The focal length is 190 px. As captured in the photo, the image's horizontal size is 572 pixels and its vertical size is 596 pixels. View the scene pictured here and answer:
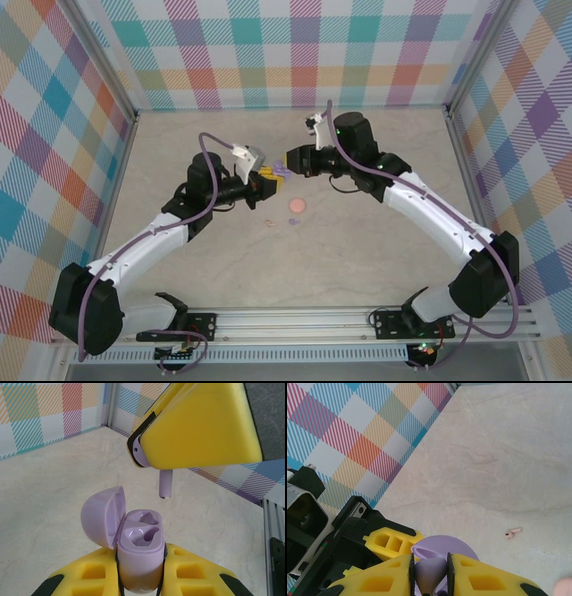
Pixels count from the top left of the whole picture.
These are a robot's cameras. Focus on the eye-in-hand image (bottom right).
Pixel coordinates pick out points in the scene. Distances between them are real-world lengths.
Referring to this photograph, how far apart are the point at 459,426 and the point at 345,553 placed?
54.2cm

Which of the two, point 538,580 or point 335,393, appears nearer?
point 538,580

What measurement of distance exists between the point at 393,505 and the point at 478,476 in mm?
287

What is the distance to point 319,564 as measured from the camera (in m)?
0.132

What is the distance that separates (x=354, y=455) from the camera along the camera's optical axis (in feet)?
2.087

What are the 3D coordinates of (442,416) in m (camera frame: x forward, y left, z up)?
(0.683, -0.044, 0.259)

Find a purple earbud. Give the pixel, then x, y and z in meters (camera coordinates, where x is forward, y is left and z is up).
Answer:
(431, 572), at (0.089, -0.001, -0.039)

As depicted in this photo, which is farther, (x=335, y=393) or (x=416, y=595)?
(x=335, y=393)

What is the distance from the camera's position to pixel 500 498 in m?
0.406

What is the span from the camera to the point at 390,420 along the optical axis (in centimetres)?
66.8

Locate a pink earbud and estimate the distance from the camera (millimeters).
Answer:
(513, 532), 356 millimeters

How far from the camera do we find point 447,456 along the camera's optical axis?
0.567 m

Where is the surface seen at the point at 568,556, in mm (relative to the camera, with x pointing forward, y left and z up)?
(293, -213, -103)

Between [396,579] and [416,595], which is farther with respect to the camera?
[416,595]

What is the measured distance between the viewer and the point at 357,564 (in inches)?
6.22

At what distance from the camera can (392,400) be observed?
650mm

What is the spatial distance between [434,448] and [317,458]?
361mm

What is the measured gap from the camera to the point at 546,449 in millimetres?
393

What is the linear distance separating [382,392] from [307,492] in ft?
2.009
